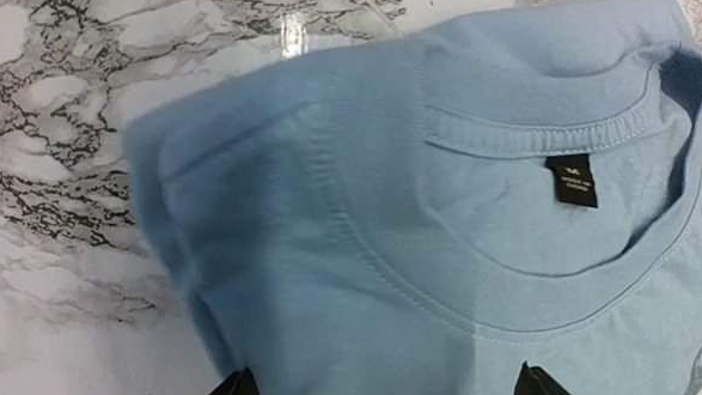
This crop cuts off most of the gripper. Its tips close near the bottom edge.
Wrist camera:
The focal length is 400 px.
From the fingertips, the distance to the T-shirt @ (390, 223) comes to 4.9 centimetres.
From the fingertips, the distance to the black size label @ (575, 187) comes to 9.9 centimetres.
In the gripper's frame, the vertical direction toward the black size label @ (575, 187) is up.
